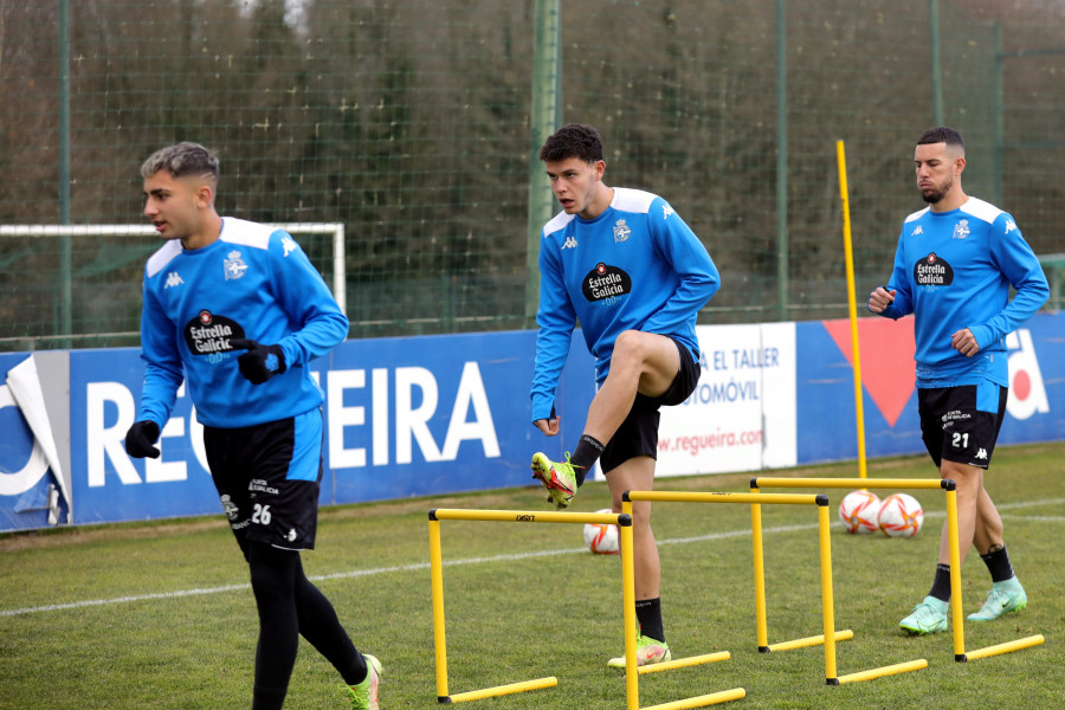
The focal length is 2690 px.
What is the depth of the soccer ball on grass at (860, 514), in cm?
1806.2
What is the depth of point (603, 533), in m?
16.945
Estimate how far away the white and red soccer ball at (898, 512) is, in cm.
1768.7
